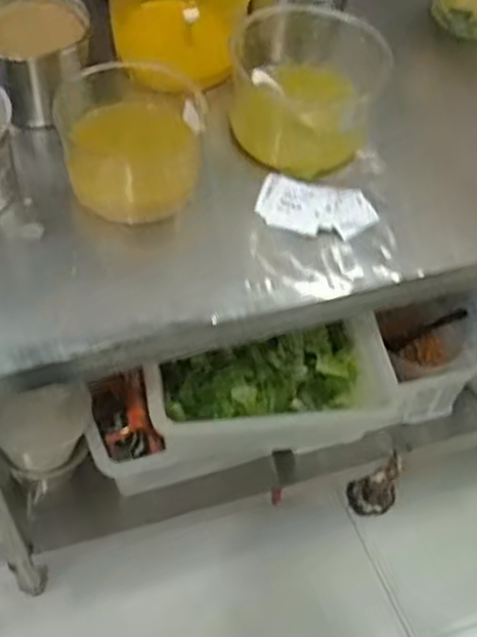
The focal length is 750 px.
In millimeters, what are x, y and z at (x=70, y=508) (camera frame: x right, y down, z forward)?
(-330, 373, 1405)

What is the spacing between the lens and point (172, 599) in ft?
4.763

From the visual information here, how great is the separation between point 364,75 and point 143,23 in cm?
28.8

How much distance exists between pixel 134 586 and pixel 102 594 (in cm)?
6.6

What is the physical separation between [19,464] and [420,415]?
77.5cm

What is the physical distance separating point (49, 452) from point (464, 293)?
0.792m

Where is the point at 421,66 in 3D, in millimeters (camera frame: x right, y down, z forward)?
(258, -345, 1167)

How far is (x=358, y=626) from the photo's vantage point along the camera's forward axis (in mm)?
1429

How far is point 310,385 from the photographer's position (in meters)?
1.252

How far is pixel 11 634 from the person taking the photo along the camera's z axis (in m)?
1.319

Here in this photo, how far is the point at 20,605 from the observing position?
4.428 ft

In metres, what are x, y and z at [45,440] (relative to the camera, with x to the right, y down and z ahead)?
(-0.315, 0.203, 1.193)

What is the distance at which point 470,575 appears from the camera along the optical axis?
177.0cm

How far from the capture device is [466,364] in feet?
4.795

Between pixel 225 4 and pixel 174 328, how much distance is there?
449 millimetres

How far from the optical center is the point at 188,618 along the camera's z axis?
1449mm

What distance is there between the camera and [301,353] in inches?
49.85

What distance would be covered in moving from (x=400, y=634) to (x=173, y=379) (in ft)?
2.275
